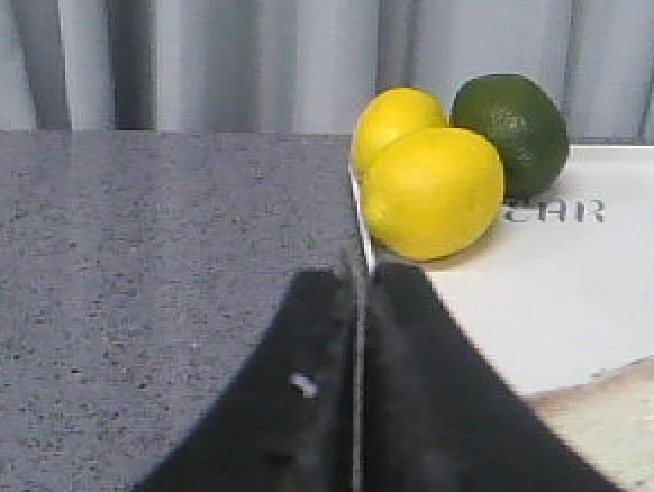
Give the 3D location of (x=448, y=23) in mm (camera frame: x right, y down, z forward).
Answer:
(81, -148, 725)

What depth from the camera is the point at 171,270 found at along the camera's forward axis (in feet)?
1.845

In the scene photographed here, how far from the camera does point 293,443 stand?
8.4 cm

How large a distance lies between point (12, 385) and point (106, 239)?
0.434ft

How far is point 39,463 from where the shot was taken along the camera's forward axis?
16.94 inches

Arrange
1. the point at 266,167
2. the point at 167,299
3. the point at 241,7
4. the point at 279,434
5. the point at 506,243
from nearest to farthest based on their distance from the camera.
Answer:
the point at 279,434, the point at 167,299, the point at 506,243, the point at 266,167, the point at 241,7

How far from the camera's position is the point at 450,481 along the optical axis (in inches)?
3.04

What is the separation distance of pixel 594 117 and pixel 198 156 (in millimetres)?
270

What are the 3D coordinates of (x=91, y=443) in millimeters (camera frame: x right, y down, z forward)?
(-90, 74, 442)

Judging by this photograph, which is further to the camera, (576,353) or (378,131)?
(378,131)

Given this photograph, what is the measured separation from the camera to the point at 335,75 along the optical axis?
72.4 centimetres

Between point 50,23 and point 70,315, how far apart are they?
275mm

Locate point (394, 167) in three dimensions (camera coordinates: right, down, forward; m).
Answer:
(0.033, -0.039, 0.547)

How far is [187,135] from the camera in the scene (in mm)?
725

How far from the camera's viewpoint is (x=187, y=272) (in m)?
0.560

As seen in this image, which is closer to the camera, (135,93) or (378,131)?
(378,131)

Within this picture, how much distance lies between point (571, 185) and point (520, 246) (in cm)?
9.3

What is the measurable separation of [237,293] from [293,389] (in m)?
0.452

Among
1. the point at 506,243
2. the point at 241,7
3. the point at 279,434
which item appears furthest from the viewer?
the point at 241,7

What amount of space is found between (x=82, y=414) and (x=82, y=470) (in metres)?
0.035

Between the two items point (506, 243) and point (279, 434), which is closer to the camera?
point (279, 434)

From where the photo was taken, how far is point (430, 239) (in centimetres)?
54.3

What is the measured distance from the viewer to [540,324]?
51.7 centimetres
